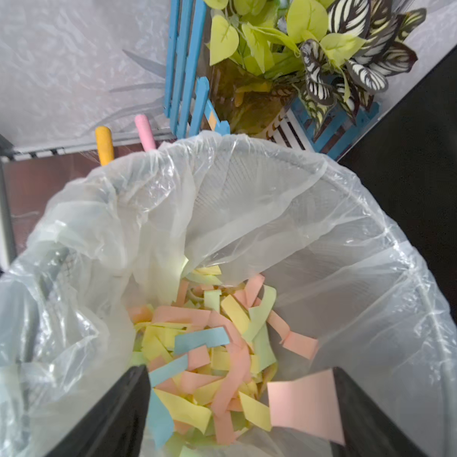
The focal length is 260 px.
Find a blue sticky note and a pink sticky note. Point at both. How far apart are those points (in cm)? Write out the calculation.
Blue sticky note: pixel (213, 337), depth ≈ 30.4 cm
Pink sticky note: pixel (301, 345), depth ≈ 27.9 cm
Offset in the image plane ≈ 9.8 cm
Depth offset = 30.4 - 27.9 = 2.5 cm
Total distance = sqrt(offset in the image plane^2 + depth offset^2) = sqrt(9.8^2 + 2.5^2) = 10.1 cm
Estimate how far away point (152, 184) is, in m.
0.151
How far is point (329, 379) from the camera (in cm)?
9.0
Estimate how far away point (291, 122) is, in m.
0.583
